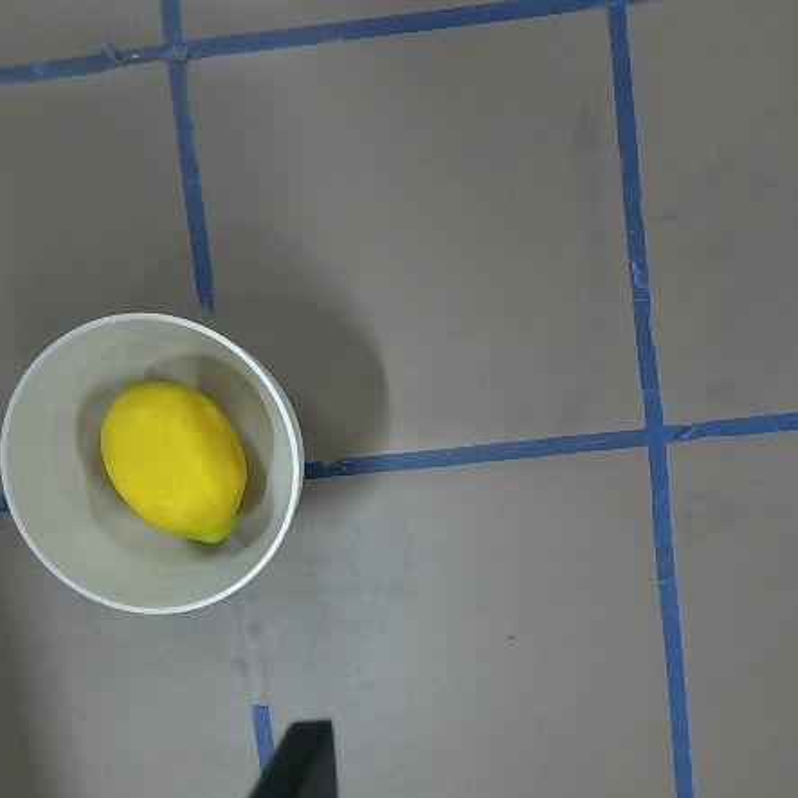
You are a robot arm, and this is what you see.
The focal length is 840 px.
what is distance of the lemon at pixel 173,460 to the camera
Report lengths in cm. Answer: 42.9 cm
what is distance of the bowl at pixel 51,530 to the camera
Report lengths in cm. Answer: 43.1 cm
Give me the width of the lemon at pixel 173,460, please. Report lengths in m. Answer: 0.077 m
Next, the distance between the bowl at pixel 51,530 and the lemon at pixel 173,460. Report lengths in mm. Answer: 74 mm
